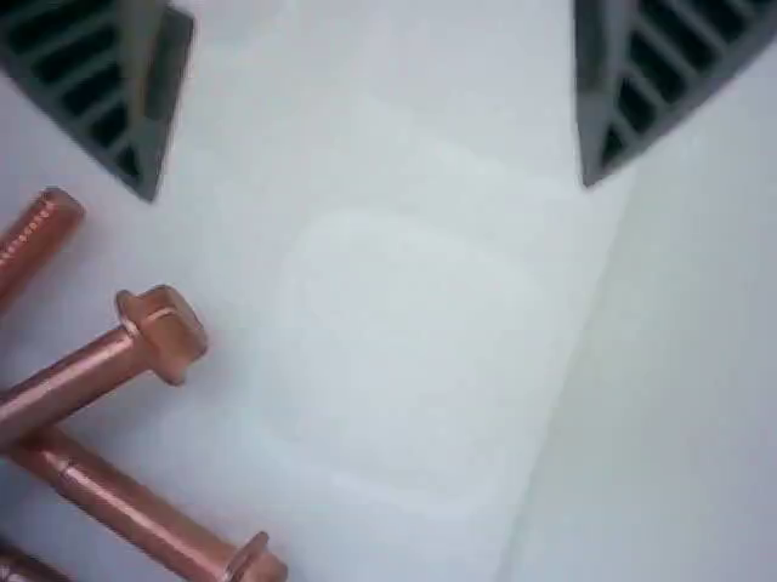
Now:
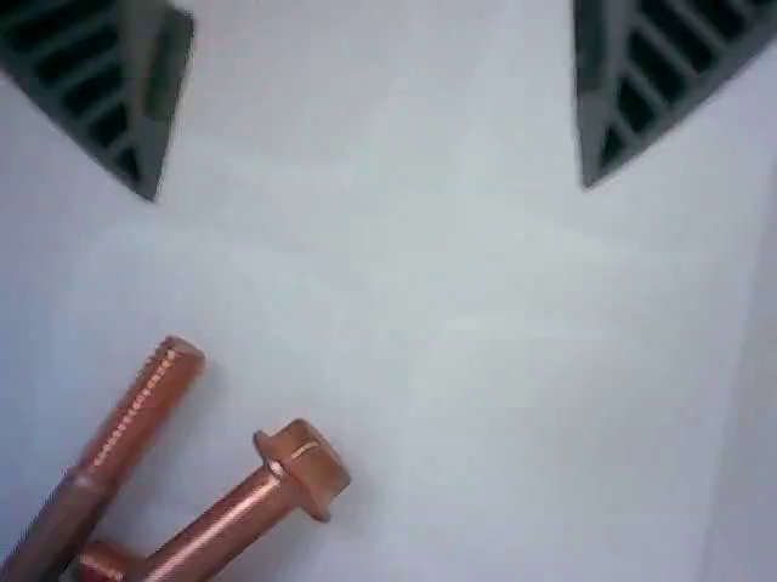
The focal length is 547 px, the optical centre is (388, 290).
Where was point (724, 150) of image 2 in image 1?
out of view
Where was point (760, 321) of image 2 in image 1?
out of view
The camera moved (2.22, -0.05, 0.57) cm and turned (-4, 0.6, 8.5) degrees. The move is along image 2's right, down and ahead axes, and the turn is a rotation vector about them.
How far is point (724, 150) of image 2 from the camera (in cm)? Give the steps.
Match in image 1: out of view, so can't triangulate
Estimated depth ≈ 23.9 cm
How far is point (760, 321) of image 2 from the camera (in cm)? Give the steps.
Match in image 1: out of view, so can't triangulate
Estimated depth ≈ 23.0 cm
